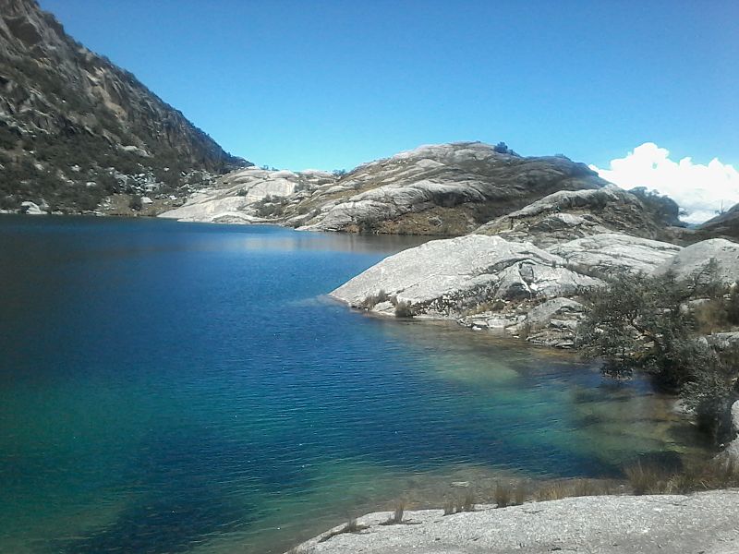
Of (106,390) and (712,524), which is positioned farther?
(106,390)

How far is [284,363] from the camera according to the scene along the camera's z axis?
75.3 ft

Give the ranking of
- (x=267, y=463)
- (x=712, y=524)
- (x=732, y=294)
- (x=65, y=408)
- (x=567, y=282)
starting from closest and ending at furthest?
(x=712, y=524), (x=267, y=463), (x=65, y=408), (x=732, y=294), (x=567, y=282)

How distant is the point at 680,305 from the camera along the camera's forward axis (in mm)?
20578

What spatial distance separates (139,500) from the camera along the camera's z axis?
12.0 m

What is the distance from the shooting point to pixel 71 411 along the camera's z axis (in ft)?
56.0

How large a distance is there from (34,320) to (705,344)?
2996 centimetres

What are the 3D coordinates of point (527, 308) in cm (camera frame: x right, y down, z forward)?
(899, 181, 3086)

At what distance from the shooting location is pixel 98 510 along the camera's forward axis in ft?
38.1

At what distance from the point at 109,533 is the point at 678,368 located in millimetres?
18513

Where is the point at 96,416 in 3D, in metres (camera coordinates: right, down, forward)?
(-8.38, 4.30, 16.70)

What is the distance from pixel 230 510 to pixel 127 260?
48.3 meters

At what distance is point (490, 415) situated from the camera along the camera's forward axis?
17344 millimetres

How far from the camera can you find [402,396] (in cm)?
1903

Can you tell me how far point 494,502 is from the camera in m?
11.0

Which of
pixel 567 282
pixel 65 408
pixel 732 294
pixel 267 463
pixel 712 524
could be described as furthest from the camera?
pixel 567 282

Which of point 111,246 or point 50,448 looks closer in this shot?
point 50,448

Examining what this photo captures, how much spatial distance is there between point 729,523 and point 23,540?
12.4 m

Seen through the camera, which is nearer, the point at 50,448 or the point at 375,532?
the point at 375,532

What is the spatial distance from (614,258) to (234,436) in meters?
30.3

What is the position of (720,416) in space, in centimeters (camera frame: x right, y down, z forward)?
(949, 379, 1473)

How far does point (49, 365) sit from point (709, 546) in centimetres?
2212

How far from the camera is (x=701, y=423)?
50.6ft
